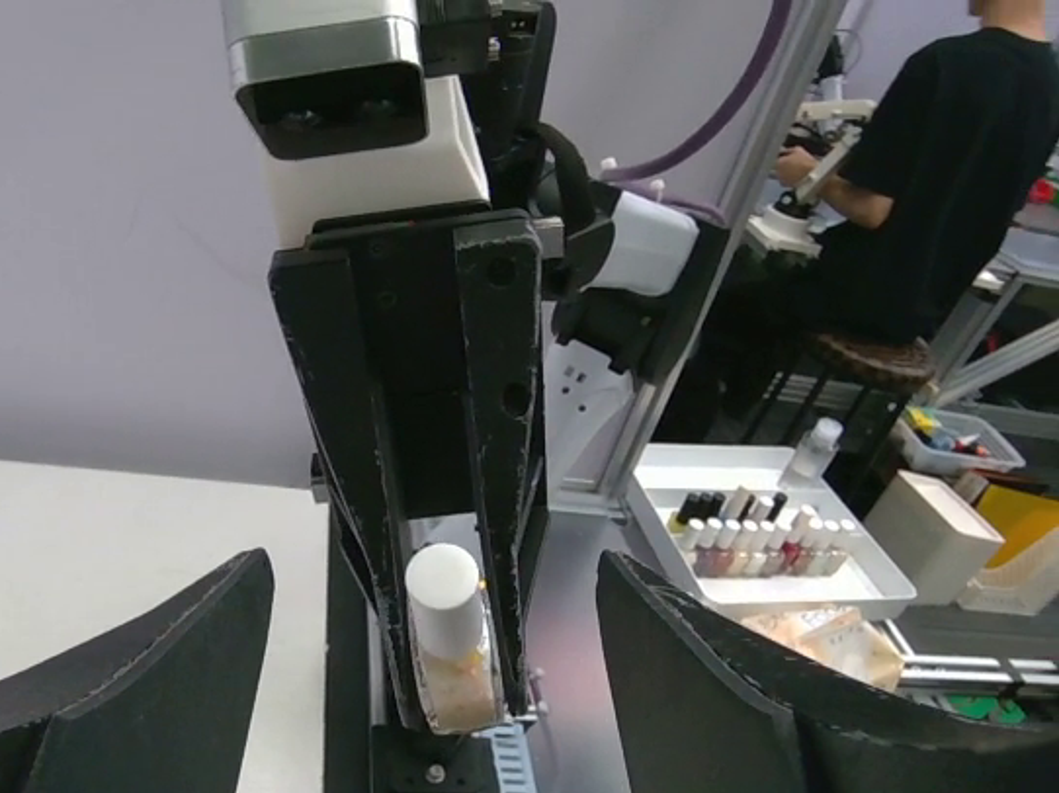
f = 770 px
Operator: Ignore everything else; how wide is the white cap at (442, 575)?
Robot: Best guess: 1.5cm.
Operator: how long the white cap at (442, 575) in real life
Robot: Around 2.8cm long.
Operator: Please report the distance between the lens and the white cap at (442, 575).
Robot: The white cap at (442, 575) sits about 16.6cm away.
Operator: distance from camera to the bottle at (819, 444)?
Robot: About 91.4cm.
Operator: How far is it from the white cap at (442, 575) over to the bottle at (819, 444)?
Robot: Around 87.7cm, point to point.
